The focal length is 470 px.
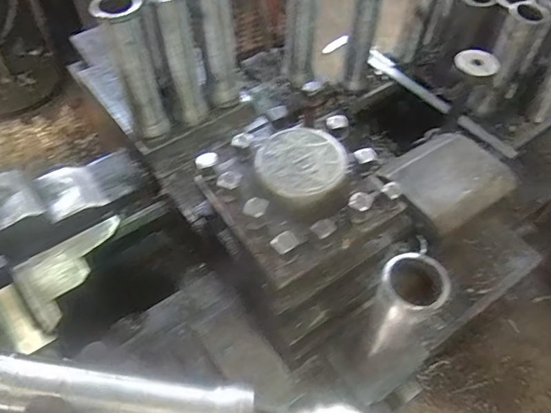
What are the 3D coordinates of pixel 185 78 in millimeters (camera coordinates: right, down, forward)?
(-120, -172, 625)

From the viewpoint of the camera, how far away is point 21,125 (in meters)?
1.387

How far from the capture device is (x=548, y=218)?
3.432 feet

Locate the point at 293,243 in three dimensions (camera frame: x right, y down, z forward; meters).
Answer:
(0.014, 0.030, 0.379)

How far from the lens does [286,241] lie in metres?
0.377

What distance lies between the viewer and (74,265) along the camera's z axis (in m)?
0.467

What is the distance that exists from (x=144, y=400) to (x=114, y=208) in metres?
0.377

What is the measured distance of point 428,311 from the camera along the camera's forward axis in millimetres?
362

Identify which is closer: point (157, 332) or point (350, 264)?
point (350, 264)

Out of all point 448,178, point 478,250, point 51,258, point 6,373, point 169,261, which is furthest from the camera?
point 169,261

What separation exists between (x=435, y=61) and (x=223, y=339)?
61.9 centimetres

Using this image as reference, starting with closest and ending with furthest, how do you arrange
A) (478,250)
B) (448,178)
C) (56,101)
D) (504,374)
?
(448,178) < (478,250) < (504,374) < (56,101)

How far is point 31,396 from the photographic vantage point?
0.333 meters

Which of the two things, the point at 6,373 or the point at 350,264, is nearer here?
the point at 6,373

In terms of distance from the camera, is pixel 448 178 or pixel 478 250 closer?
pixel 448 178

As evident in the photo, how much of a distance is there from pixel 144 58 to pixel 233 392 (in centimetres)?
40.8

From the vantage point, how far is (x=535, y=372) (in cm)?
138.3

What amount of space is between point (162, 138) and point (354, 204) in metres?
0.347

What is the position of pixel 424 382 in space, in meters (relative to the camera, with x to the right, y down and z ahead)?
(0.431, 0.509, 1.352)

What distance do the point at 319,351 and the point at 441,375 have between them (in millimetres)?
1021

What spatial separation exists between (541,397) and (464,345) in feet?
0.801

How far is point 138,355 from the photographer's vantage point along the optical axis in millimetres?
547

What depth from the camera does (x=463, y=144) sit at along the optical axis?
586 mm
